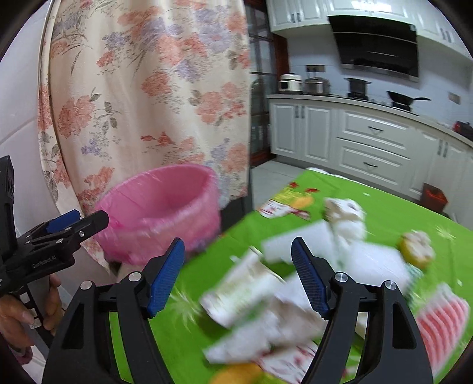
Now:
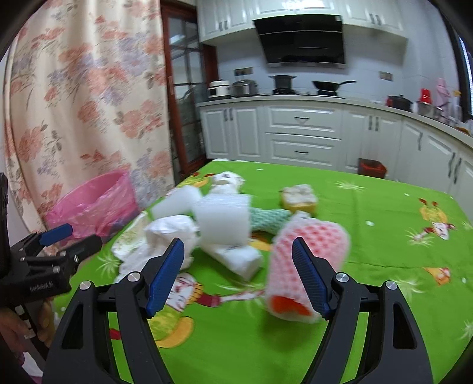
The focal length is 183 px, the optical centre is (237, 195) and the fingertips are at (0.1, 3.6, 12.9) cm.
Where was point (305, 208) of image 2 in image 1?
[424, 262]
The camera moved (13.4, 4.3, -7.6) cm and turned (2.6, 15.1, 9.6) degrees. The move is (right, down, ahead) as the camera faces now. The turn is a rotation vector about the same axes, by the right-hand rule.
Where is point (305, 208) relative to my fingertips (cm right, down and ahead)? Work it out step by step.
In image 1: (424, 262)
Lens distortion: too large to triangulate
Depth ≈ 28.5 cm
Right of the camera ≈ 11.2 cm
Down from the camera ≈ 2.2 cm
From the fingertips = (right, down, depth) − fingertips = (11.2, 2.2, 28.5) − (0.1, 3.6, 12.9) = (11.1, -1.4, 15.6) cm
Would the fingertips close on that exact spot? no
